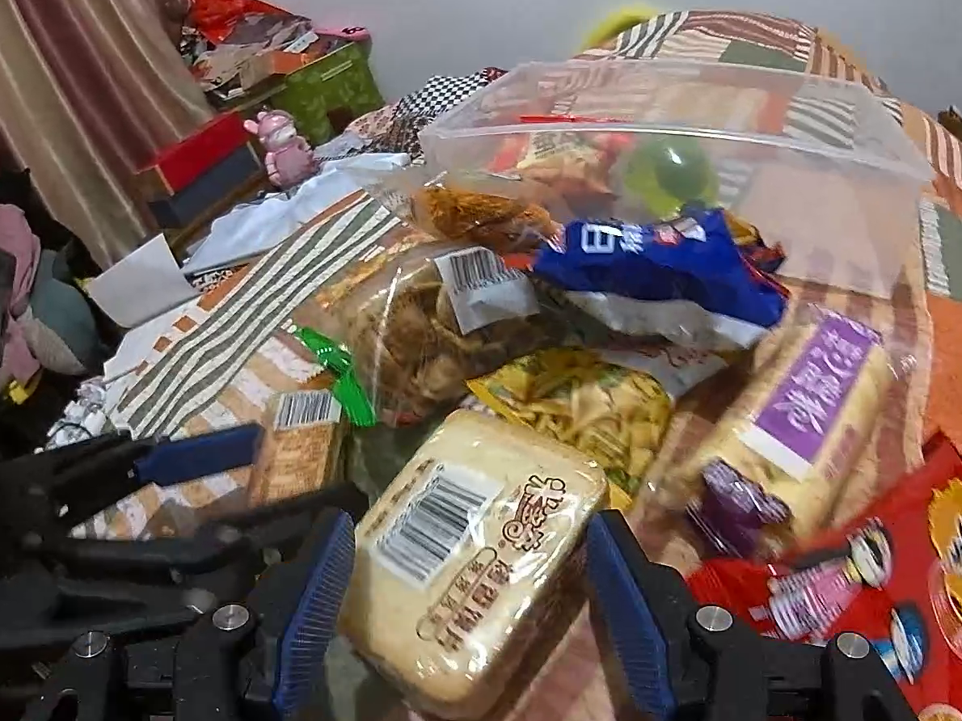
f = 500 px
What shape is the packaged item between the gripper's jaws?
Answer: Rounded rectangular block
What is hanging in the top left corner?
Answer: A curtain
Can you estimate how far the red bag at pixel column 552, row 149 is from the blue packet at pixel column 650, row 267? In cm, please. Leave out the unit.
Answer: 11.2
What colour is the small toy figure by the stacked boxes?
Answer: Pink
